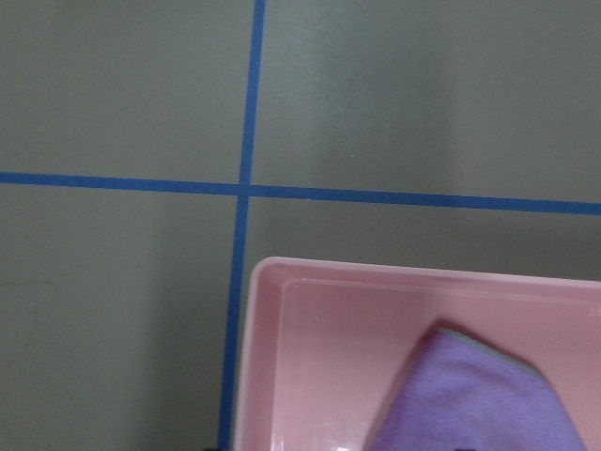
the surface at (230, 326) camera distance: 36.0 centimetres
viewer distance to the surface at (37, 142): 39.3 centimetres
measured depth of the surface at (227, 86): 39.3 centimetres
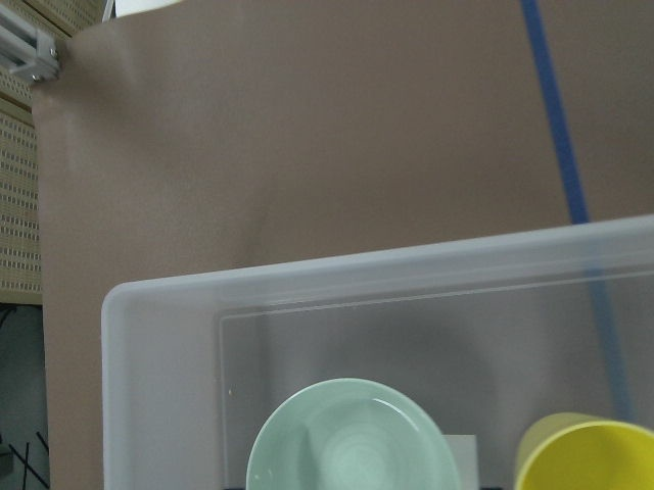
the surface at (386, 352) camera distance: 30.4 centimetres
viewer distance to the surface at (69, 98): 40.2 centimetres
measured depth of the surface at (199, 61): 37.4 centimetres
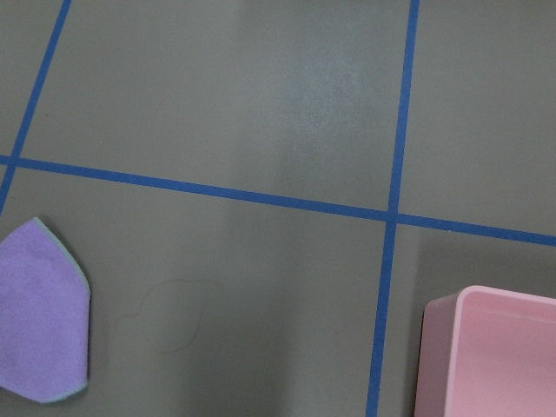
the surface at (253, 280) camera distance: 39.0 centimetres
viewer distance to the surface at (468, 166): 40.6 centimetres
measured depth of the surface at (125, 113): 43.5 centimetres
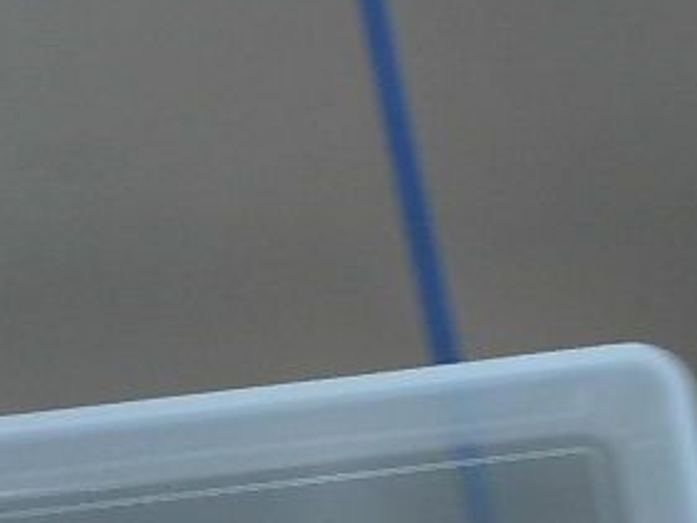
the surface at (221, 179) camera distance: 40.6 centimetres
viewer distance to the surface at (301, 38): 41.3 centimetres
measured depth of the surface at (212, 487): 38.2 centimetres
